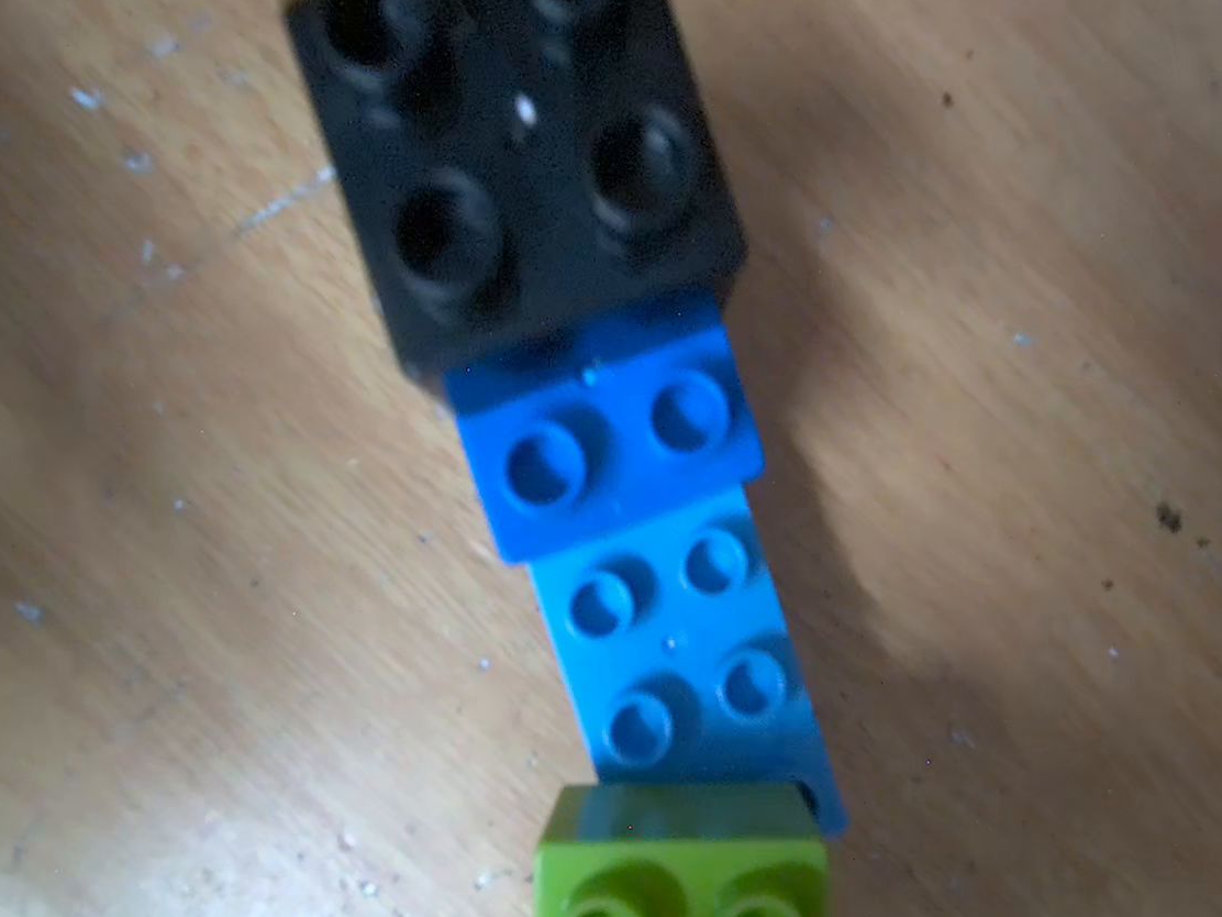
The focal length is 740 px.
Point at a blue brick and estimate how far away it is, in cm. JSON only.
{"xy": [662, 608], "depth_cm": 8.8}
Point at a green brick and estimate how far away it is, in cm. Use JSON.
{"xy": [677, 874], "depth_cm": 7.2}
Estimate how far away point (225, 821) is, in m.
0.119
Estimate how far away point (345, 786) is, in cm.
12.0
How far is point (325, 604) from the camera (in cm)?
12.0
